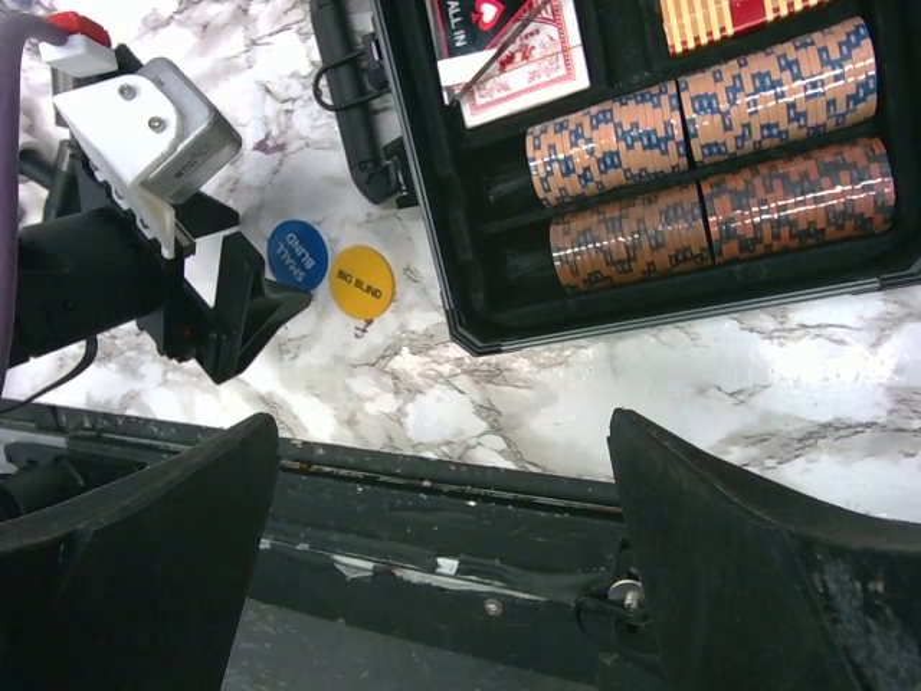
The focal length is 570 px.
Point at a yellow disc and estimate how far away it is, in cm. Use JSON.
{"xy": [363, 284], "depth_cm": 36.4}
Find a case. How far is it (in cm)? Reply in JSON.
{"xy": [507, 303], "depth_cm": 30.2}
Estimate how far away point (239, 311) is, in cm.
28.0
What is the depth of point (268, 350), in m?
0.413
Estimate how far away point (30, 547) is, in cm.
6.5
